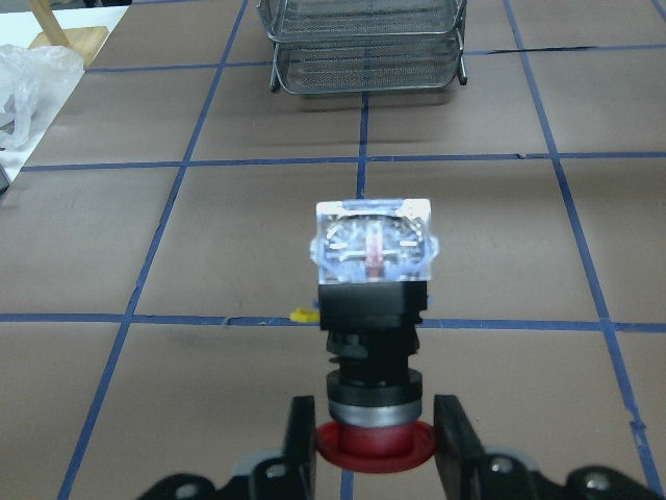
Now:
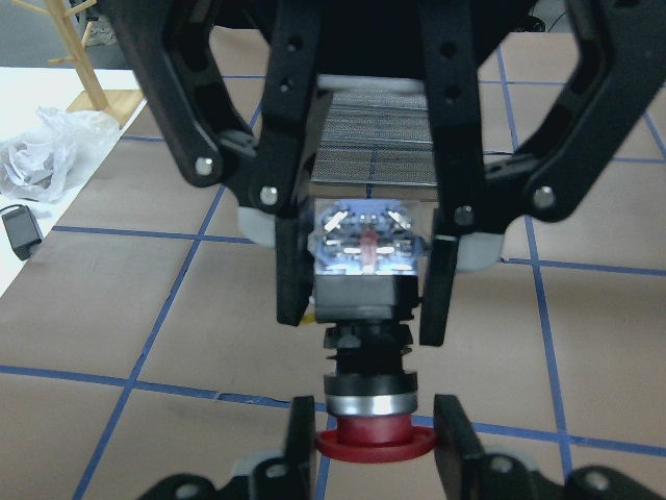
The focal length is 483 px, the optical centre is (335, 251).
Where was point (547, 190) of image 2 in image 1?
moved
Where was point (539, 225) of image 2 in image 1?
[554, 118]
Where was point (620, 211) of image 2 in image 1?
[640, 97]
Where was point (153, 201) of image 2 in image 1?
[130, 132]
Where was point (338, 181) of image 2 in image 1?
[331, 92]
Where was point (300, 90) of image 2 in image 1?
moved
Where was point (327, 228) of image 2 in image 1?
moved
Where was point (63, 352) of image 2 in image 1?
[49, 294]
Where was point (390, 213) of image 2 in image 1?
moved
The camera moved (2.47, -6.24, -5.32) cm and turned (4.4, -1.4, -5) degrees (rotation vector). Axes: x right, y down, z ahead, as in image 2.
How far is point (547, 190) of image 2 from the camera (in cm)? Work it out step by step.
Match in image 1: it moved, so can't triangulate
Depth ~ 12.2 cm
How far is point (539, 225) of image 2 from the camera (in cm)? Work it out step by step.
Match in image 1: (554, 118)
Lens distortion: small
Corrected for the turn = (554, 118) rotated by (-4.4, 1.4, 5) degrees = (574, 176)
Parallax in y = 176 - 225 = -49 px
Pixels from centre = 176 - 251 = -75 px
Depth = (focal length * move down - pixels from centre * move ahead) / parallax = (483 * (-6.24) - (-75) * (-5.32)) / (-49) = (-3013.92 - 399) / (-49) = -3412.92 / (-49) = 69.7 cm
